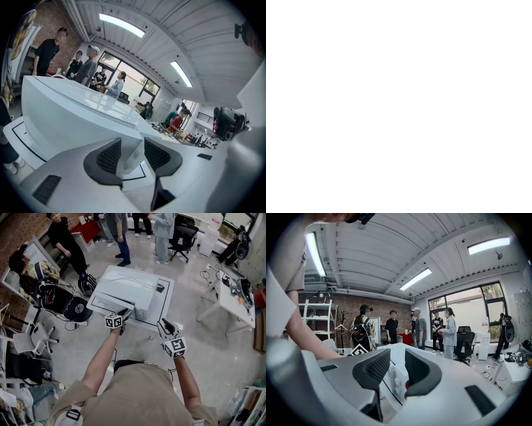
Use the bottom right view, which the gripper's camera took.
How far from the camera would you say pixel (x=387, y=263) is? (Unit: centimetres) 140.9
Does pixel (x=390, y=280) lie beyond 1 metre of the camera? Yes.
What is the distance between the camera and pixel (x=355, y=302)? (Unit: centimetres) 235.3
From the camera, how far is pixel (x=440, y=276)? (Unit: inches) 72.0
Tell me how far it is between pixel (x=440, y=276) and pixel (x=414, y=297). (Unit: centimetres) 198.1
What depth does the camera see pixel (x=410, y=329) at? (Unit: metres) 3.889
